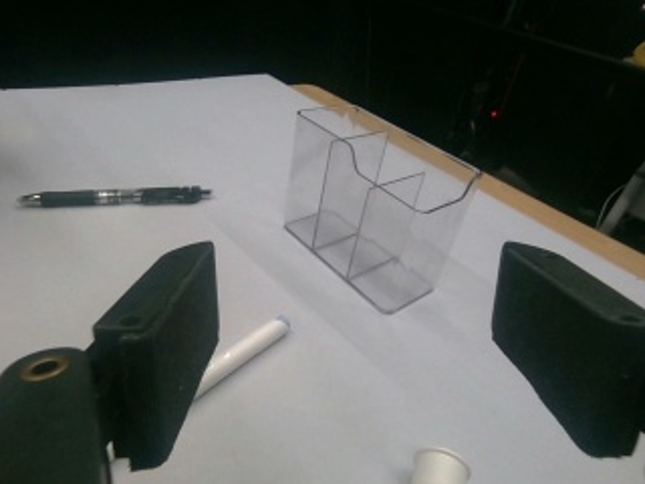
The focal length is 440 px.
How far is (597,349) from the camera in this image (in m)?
0.071

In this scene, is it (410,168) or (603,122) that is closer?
(410,168)

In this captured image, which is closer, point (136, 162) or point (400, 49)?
point (136, 162)

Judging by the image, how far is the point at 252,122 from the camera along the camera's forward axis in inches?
22.26

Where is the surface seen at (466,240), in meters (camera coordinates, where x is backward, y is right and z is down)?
(-0.412, 0.134, -0.001)

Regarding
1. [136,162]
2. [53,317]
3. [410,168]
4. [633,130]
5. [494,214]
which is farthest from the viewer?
[633,130]

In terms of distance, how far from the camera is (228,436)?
8.56 inches

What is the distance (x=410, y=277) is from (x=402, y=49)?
1.512 m

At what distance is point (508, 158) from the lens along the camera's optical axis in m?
2.081

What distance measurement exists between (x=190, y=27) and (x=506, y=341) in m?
1.168

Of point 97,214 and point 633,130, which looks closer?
point 97,214

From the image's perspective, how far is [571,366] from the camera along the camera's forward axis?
7.7 cm

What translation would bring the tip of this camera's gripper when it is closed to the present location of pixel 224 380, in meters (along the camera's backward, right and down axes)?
(-0.131, -0.061, 0.071)

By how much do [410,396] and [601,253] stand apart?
1.076ft

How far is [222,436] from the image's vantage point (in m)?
0.217

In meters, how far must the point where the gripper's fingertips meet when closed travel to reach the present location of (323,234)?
0.224

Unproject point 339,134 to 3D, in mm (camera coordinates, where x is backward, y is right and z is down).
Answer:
(-350, 13, -86)

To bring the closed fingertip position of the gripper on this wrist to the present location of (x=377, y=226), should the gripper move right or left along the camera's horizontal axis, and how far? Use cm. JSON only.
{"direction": "right", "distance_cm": 3.0}

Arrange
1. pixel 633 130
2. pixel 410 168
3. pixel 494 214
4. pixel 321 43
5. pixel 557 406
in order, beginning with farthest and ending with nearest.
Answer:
pixel 633 130
pixel 321 43
pixel 494 214
pixel 410 168
pixel 557 406

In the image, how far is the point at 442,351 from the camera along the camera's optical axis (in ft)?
0.961

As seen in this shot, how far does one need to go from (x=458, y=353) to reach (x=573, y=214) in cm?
178.4

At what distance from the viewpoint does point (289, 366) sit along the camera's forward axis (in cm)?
26.0

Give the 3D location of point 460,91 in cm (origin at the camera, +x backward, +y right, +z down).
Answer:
(-168.6, 52.6, -57.4)

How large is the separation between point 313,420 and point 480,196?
0.347 meters

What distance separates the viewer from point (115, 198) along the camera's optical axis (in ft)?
1.177

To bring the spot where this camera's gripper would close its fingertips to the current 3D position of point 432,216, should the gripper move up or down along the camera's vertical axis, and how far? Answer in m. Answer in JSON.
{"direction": "up", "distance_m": 0.022}

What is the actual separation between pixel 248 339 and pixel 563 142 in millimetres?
1920
